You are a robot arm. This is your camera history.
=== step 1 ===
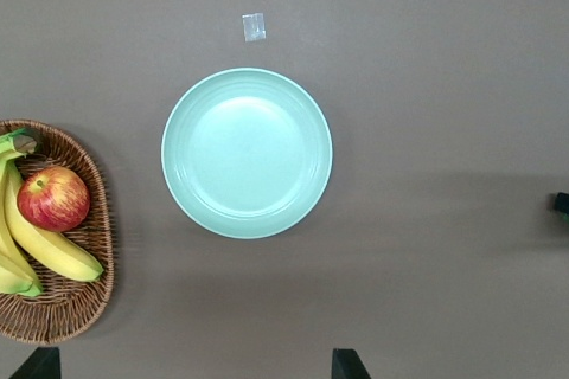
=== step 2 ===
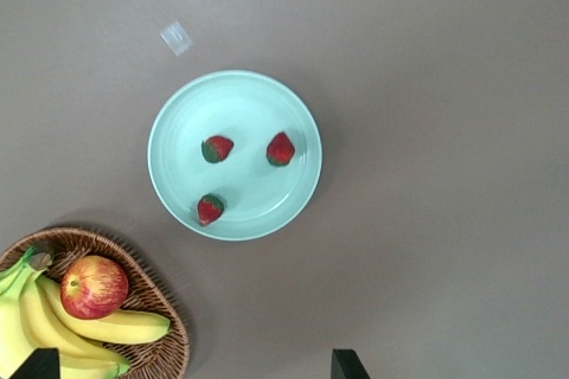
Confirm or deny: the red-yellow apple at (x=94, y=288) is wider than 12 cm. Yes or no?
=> no
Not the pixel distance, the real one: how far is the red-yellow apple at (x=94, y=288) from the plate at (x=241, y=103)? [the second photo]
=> about 26.7 cm
